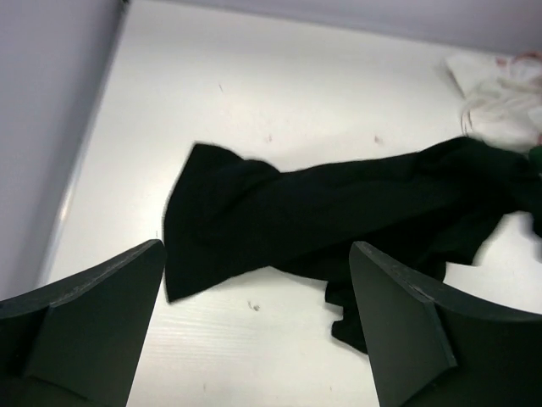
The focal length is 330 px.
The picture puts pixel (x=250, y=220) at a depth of 469 mm.
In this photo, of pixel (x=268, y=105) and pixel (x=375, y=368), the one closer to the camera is pixel (x=375, y=368).
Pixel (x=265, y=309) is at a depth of 462 mm.
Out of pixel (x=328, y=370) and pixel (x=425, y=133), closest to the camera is pixel (x=328, y=370).
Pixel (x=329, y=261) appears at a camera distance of 466 mm.
